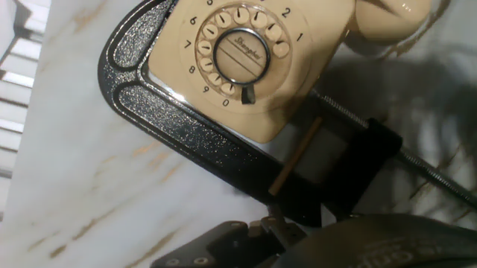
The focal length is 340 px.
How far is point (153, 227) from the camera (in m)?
0.352
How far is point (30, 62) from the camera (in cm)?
33.2
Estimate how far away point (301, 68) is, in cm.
27.1
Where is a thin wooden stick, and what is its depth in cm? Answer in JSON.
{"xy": [276, 187], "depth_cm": 33.7}
